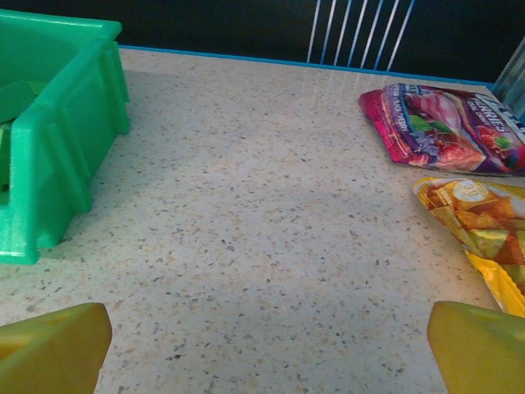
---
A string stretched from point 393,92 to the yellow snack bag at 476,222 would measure 159 mm.
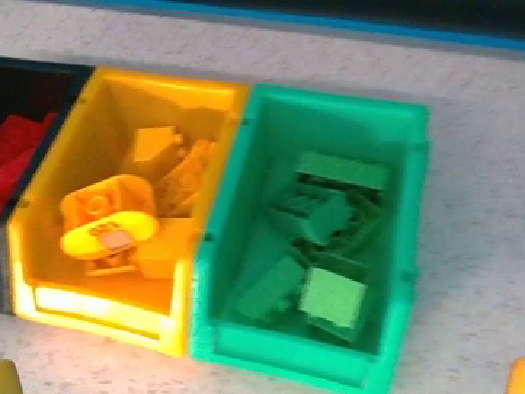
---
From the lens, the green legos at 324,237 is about 362 mm away.
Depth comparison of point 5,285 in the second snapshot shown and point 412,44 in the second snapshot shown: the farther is point 412,44 in the second snapshot shown.
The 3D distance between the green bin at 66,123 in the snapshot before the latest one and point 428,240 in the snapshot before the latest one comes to 236 mm.
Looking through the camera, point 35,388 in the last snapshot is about 376 mm away.
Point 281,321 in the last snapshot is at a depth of 359 mm.
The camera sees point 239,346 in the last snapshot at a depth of 337 mm.
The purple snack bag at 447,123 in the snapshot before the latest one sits 276 mm from the camera.
